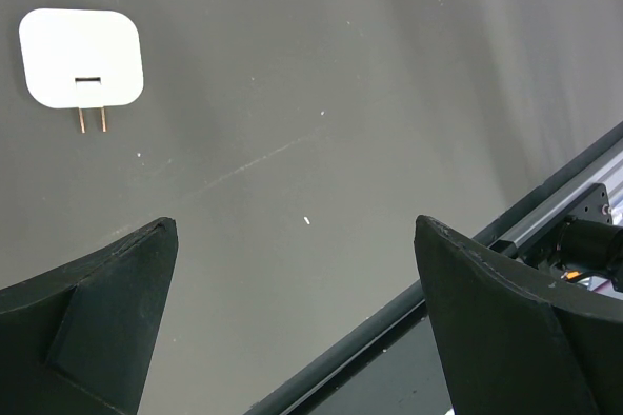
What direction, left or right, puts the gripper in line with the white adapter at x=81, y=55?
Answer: left
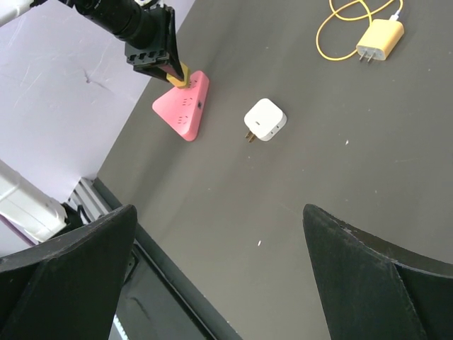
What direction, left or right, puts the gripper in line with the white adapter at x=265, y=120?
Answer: right
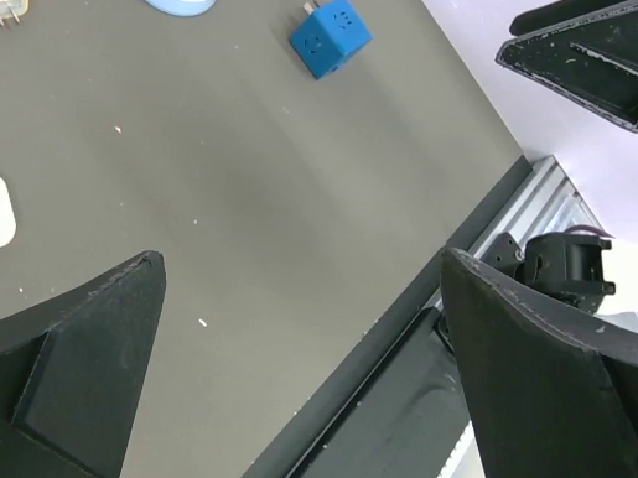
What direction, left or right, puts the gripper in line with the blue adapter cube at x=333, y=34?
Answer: right
